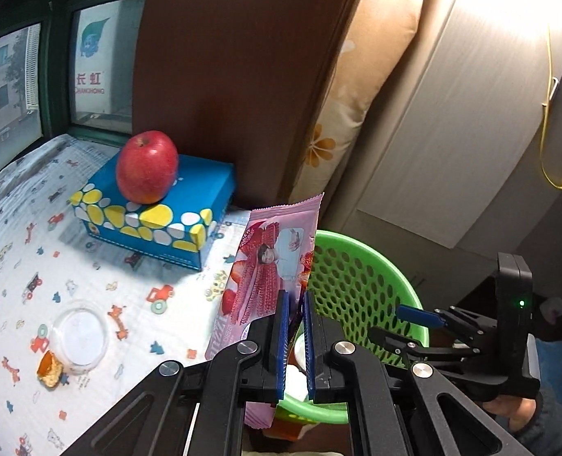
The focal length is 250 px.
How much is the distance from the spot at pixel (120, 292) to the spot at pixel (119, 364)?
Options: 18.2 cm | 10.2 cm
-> 10.2 cm
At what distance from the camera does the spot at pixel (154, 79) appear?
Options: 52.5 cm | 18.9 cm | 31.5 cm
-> 31.5 cm
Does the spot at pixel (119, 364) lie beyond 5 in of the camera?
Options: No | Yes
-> Yes
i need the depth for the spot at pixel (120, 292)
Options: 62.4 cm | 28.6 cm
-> 28.6 cm
